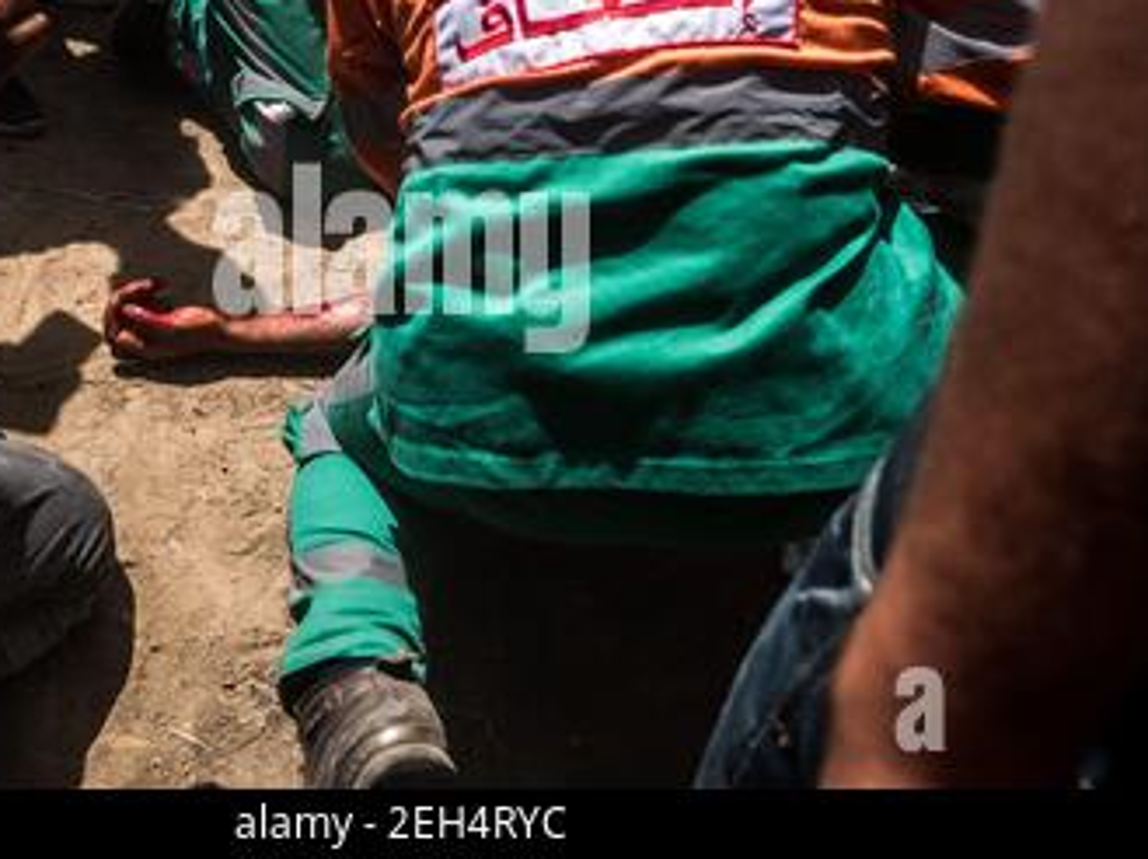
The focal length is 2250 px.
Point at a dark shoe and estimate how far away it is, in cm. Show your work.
Pixel: (371, 731)
Edges: (291, 707), (455, 766)
Apparent span = √((455 - 291)² + (766 - 707)²) = 174 px
Physical span ≈ 13.0 cm
Distance = focal length · physical span / apparent span = 2250 · 13.0 / 174 = 168.1 cm
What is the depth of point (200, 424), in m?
2.134
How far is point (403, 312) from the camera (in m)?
1.657
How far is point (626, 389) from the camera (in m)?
1.558
